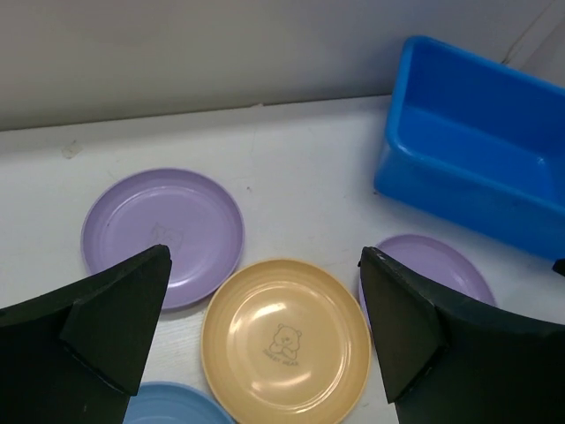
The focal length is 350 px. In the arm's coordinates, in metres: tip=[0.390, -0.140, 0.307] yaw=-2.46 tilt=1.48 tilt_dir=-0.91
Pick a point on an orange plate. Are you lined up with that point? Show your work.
Orange plate: at (287, 351)
Spot straight below the gripper: (220, 370)
Offset right in the picture ≈ 0.077 m
Offset up in the picture ≈ 0.025 m
Picture right, in the arm's axes = (cos(yaw), sin(yaw)) = (cos(-2.46), sin(-2.46)) = (-0.777, -0.630)
Picture up, in the arm's axes = (-sin(yaw), cos(yaw)) = (0.630, -0.777)
Move = offset right × picture right + offset up × picture up = 0.077 × (-0.777, -0.630) + 0.025 × (0.630, -0.777) = (-0.044, -0.068) m
Goal = tip + move = (0.390, -0.140) + (-0.044, -0.068) = (0.346, -0.208) m
Distance to move = √((-0.044)² + (-0.068)²) = 0.081 m
Lined up (within 0.02 m)? 0.081 ≥ 0.02, so no
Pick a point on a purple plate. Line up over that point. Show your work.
Purple plate: at (175, 208)
Spot straight below the gripper: (220, 370)
Offset right in the picture ≈ -0.082 m
Offset up in the picture ≈ 0.205 m
Picture right, in the arm's axes = (cos(yaw), sin(yaw)) = (cos(-2.46), sin(-2.46)) = (-0.777, -0.630)
Picture up, in the arm's axes = (-sin(yaw), cos(yaw)) = (0.630, -0.777)
Move = offset right × picture right + offset up × picture up = -0.082 × (-0.777, -0.630) + 0.205 × (0.630, -0.777) = (0.193, -0.108) m
Goal = tip + move = (0.390, -0.140) + (0.193, -0.108) = (0.583, -0.248) m
Distance to move = √(0.193² + (-0.108)²) = 0.221 m
Already lined up (within 0.02 m)? 0.221 ≥ 0.02, so no
